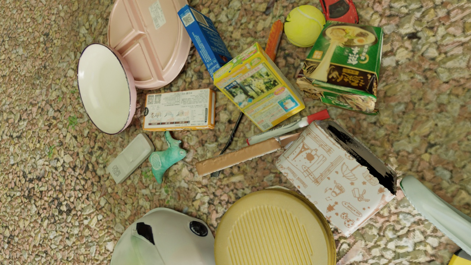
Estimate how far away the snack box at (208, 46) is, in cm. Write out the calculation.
Opposite edges: (186, 4), (220, 67)
Actual size ≈ 12.8 cm
Size in pixels = √((220 − 186)² + (67 − 4)²) = 72 px
Focal length ≈ 340 px
Depth = focal length × actual size / size in pixels = 340 × 12.8 / 72 = 60.4 cm
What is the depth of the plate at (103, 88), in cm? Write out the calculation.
Opposite edges: (91, 43), (121, 132)
Actual size ≈ 19.8 cm
Size in pixels = √((121 − 91)² + (132 − 43)²) = 94 px
Depth = focal length × actual size / size in pixels = 340 × 19.8 / 94 = 71.6 cm
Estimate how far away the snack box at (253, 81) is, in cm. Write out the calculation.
Opposite edges: (232, 59), (282, 121)
Actual size ≈ 13.0 cm
Size in pixels = √((282 − 232)² + (121 − 59)²) = 80 px
Depth = focal length × actual size / size in pixels = 340 × 13.0 / 80 = 55.2 cm
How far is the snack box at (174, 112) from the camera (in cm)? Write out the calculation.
Opposite edges: (145, 112), (215, 109)
Actual size ≈ 13.7 cm
Size in pixels = √((215 − 145)² + (112 − 109)²) = 70 px
Depth = focal length × actual size / size in pixels = 340 × 13.7 / 70 = 66.5 cm
